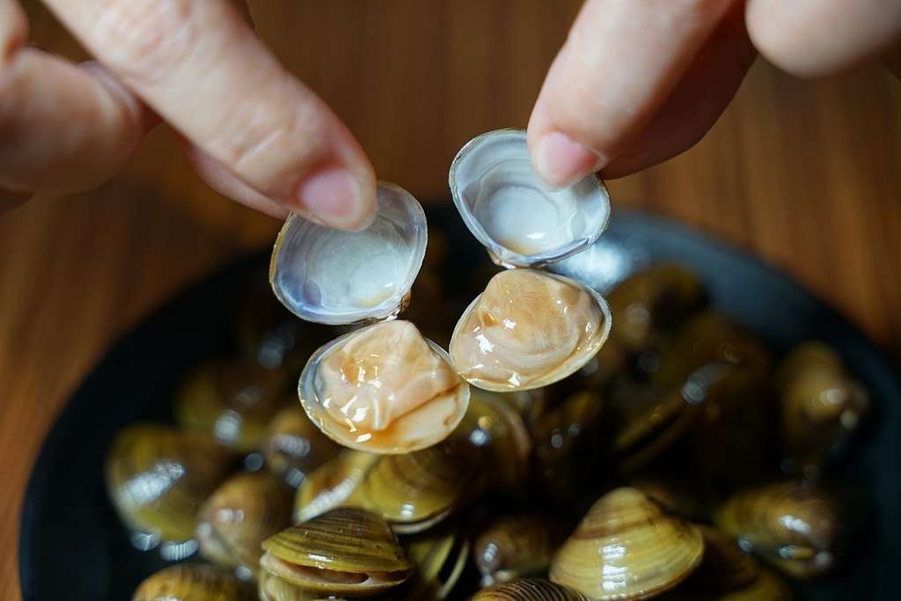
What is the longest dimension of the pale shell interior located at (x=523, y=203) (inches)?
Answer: I'd put the pale shell interior located at (x=523, y=203) at 1 in.
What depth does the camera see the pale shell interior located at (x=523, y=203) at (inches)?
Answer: I'd say 8 in.
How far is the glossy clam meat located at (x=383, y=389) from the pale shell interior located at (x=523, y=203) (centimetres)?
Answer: I'd say 4 cm.
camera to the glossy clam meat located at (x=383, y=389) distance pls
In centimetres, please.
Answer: Maybe 19 cm.
